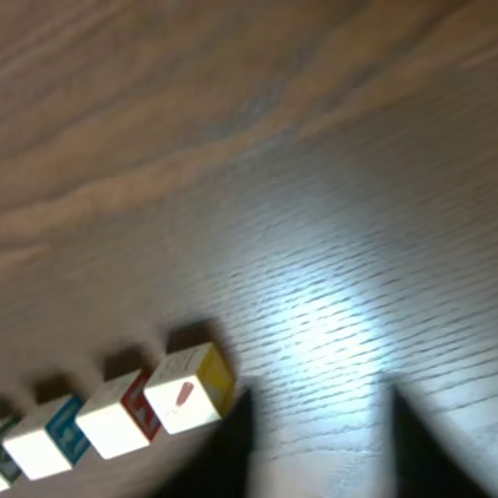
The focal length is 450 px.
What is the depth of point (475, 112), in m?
0.187
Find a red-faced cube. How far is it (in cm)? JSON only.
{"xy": [118, 422], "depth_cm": 22.8}
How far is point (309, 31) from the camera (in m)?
0.183
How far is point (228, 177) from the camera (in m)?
0.208
